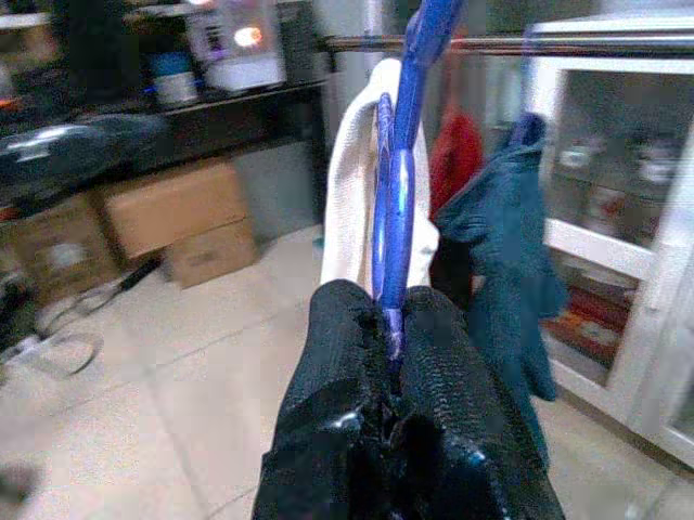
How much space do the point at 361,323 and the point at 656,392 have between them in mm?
1027

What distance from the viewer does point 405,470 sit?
62mm

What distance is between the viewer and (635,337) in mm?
850

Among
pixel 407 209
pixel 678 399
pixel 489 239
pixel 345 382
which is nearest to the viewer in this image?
pixel 345 382

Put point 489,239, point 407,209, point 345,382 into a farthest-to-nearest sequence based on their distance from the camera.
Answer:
point 489,239 > point 407,209 > point 345,382

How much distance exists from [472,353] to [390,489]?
1.01 inches

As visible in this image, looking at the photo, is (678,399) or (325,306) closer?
(325,306)

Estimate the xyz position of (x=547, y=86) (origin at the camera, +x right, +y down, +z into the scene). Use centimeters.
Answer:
(40.4, -34.3, 86.8)

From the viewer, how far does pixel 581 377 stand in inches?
40.36

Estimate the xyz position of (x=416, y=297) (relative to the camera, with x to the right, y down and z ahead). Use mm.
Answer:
(14, 8, 87)

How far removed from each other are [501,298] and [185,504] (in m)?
0.900

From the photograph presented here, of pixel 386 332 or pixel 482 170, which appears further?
pixel 482 170

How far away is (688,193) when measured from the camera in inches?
28.40

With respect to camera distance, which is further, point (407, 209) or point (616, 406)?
point (616, 406)

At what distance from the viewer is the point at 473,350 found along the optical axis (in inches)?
2.99

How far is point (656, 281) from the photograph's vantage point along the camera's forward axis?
786mm

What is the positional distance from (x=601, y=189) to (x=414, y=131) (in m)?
0.950

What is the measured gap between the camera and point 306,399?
6.4 centimetres

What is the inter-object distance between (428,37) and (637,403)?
107.6cm

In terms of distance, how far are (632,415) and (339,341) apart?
1.094 meters

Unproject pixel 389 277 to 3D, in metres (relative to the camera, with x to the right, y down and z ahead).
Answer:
(0.009, 0.004, 0.088)

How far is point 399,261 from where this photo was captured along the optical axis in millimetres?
90

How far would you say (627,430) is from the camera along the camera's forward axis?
0.989 metres
